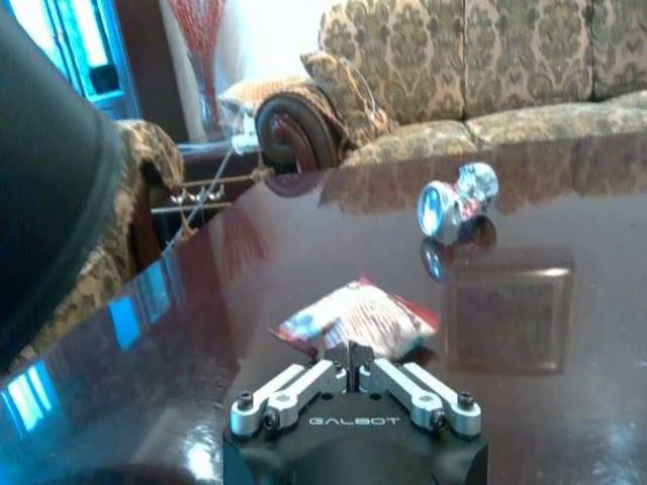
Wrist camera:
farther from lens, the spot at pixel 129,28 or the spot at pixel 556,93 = The spot at pixel 129,28.
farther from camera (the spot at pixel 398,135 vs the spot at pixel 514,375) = The spot at pixel 398,135.
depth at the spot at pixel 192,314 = 1.2ft.
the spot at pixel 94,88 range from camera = 7.0ft.
